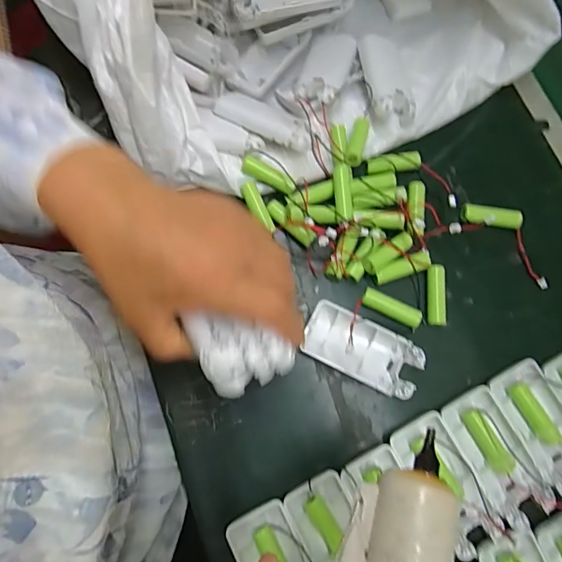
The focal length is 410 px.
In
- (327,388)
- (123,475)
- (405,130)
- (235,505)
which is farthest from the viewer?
(405,130)

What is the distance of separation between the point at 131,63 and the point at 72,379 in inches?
8.38

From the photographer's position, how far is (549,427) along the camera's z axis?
0.314 meters

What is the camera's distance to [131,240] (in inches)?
8.42

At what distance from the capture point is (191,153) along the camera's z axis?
35.4 cm

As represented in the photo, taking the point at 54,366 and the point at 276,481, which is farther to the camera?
the point at 276,481

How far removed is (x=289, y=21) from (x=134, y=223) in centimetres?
27.8

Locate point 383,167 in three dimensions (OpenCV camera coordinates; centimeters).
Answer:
(9.2, -10.2, 36.7)

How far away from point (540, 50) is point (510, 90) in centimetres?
3.8

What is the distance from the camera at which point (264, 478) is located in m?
0.309

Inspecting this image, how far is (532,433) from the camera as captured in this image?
1.037 ft

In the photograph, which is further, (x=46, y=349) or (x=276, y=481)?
(x=276, y=481)

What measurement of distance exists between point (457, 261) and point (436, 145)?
0.378 ft

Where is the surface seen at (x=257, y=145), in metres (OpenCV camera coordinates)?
(-0.020, -0.117, 0.354)

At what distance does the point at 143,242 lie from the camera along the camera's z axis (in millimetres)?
215

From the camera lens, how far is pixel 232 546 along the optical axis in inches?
11.46

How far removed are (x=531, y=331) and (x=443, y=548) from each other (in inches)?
8.72

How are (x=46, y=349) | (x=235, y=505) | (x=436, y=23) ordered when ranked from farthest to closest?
1. (x=436, y=23)
2. (x=235, y=505)
3. (x=46, y=349)

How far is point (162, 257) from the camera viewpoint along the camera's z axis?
0.716ft

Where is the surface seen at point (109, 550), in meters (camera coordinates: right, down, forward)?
(-0.111, 0.175, 0.266)

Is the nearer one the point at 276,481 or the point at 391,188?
the point at 276,481

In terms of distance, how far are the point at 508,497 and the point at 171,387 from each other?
0.270 meters

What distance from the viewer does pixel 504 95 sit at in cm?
39.8
